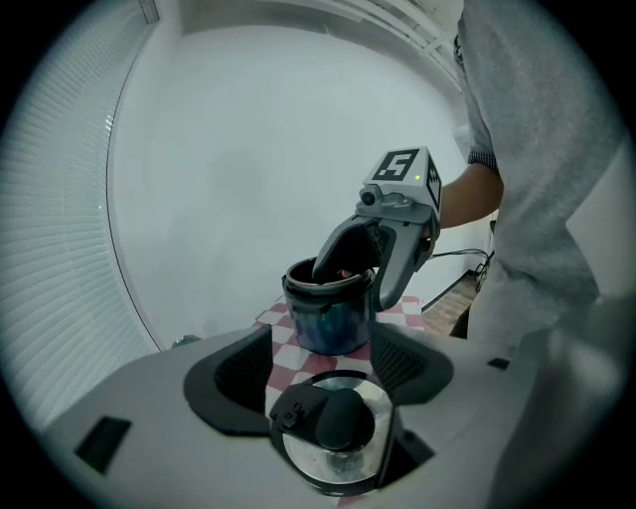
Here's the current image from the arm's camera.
15cm: is the pot at (329, 309) farther than that from the camera? Yep.
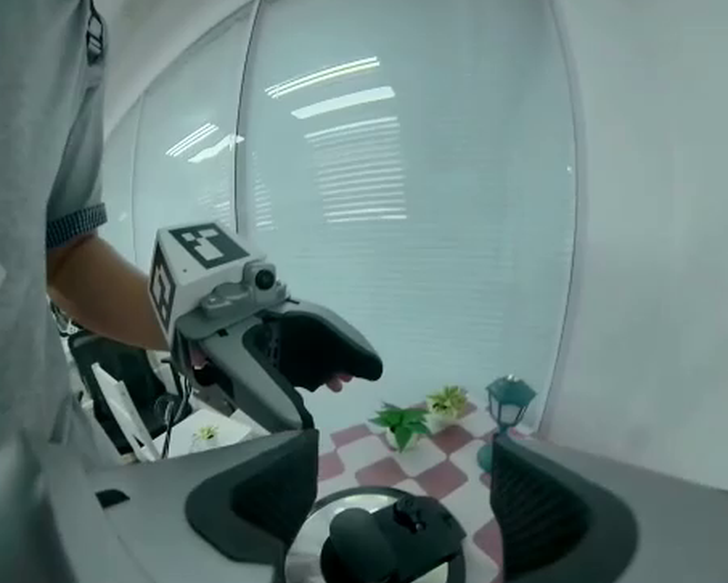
70cm: is the spot at pixel (405, 460) farther than that from the camera? Nope.
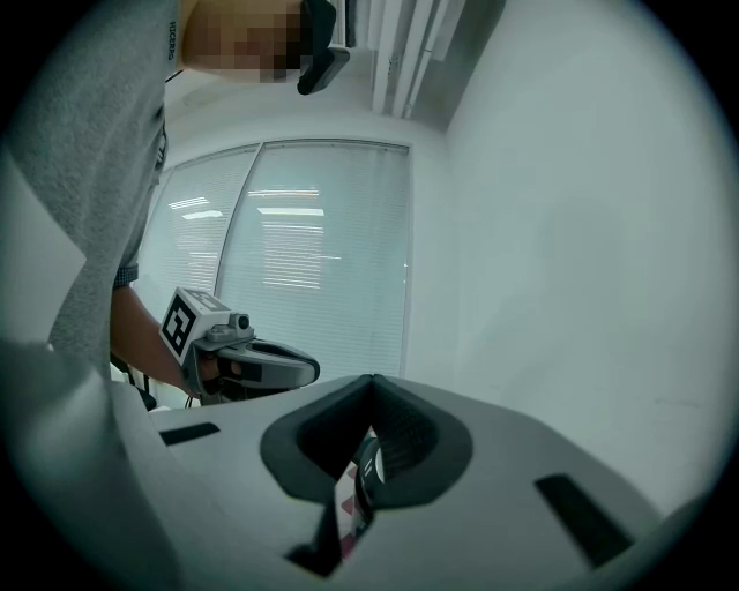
200cm: is the spot at pixel (385, 221) farther than that from the camera? Nope.
